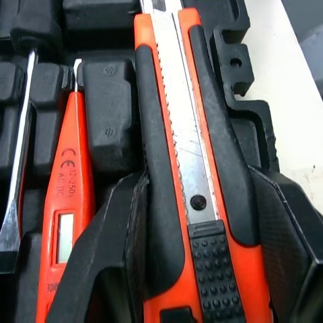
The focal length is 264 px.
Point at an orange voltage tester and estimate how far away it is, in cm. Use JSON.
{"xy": [68, 195], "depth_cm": 9.1}
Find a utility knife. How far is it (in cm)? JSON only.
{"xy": [196, 174], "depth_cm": 9.0}
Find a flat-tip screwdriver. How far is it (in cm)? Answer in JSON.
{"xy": [17, 182], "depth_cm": 9.7}
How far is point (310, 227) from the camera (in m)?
0.06
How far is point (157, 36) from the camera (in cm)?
11.0
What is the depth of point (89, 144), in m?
0.10
